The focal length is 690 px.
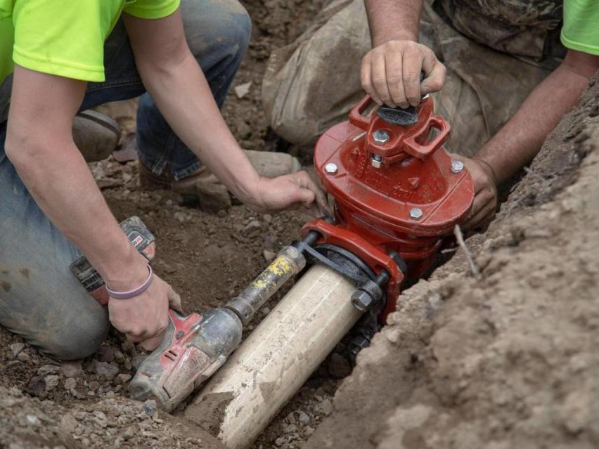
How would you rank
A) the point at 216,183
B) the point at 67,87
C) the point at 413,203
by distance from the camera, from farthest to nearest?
1. the point at 216,183
2. the point at 413,203
3. the point at 67,87

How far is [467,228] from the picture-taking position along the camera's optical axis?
7.89ft

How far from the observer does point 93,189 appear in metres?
1.70

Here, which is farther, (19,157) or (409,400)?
(19,157)

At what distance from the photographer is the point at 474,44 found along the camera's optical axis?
305 cm

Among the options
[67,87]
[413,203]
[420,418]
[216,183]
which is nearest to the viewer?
[420,418]

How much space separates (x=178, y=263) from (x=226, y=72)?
2.51ft

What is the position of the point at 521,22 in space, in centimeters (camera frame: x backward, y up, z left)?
(-280, 83, -91)

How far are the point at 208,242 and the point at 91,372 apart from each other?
2.46 ft

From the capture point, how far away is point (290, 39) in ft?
11.7

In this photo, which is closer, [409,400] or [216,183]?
[409,400]

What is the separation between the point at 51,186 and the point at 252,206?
0.76 metres

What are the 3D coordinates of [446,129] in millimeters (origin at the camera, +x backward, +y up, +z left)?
(-1937, 269, -418)

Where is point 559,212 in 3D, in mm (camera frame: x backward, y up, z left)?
(-1422, 25, -543)

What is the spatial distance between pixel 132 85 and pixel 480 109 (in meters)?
1.52

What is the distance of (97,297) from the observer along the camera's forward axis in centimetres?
221

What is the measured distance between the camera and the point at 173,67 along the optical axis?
7.03 feet

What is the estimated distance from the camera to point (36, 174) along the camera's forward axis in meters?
1.63

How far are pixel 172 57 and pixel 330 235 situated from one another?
73cm

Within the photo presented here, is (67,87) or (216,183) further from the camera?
(216,183)

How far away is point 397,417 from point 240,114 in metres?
2.29

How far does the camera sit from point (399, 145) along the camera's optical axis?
6.21 ft

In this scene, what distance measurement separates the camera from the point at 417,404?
1292mm
